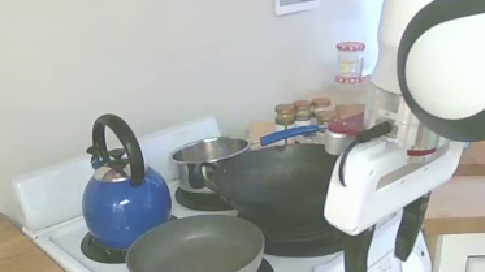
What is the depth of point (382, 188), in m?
0.49
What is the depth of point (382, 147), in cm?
47.1
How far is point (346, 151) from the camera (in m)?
0.45
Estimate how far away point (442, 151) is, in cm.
54.9
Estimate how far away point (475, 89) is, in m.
0.33
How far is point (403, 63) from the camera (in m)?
0.37
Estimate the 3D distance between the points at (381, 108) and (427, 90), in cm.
13.1
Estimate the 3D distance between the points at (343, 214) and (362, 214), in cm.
1.8
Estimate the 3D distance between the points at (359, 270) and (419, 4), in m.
0.27
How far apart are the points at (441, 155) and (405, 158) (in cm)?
7.7
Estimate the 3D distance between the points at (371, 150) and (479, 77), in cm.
15.0
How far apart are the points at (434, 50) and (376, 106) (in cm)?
14.9
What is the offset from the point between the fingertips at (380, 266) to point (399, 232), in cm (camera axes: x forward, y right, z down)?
1.6, 2.8, -3.7
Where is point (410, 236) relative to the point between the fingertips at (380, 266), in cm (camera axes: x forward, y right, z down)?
0.6, 3.7, -3.4
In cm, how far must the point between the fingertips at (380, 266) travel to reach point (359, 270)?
5.5
